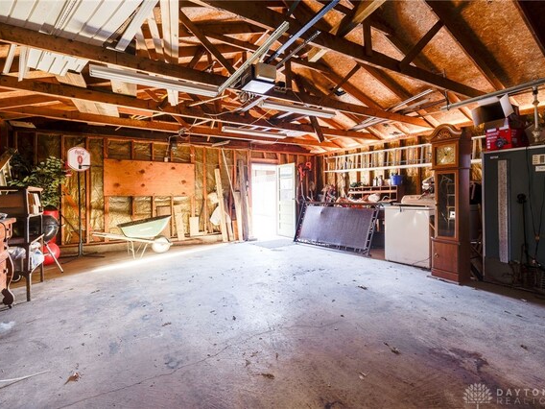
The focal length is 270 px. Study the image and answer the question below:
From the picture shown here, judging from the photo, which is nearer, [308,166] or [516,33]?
[516,33]

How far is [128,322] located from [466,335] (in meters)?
3.27

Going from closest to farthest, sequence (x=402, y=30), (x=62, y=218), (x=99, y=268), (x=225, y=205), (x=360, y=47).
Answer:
(x=360, y=47), (x=402, y=30), (x=99, y=268), (x=62, y=218), (x=225, y=205)

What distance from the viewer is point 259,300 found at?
337 cm

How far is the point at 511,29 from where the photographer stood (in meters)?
3.79

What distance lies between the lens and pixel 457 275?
13.4 ft

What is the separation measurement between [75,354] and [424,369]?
8.99ft

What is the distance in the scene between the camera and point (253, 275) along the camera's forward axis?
446cm

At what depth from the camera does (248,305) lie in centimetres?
319

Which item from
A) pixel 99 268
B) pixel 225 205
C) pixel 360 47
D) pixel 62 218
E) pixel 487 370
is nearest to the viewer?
pixel 487 370

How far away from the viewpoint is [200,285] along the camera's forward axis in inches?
154

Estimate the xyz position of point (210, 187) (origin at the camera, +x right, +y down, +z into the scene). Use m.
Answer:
(-1.82, -0.49, 7.85)

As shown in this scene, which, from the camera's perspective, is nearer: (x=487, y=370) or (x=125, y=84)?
(x=487, y=370)

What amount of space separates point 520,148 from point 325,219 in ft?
13.0

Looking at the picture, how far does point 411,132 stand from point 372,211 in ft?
7.88

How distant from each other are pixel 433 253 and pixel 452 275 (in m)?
0.41

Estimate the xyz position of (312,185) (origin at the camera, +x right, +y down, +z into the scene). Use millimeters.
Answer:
(1331, -633, 9227)

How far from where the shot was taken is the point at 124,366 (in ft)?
6.62

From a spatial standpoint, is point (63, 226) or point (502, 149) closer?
point (502, 149)

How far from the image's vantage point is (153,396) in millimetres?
1715

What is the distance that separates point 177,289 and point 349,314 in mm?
2286

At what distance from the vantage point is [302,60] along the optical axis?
15.1 feet

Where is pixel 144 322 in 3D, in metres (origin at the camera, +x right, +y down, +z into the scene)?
(-1.32, 1.21, 2.75)
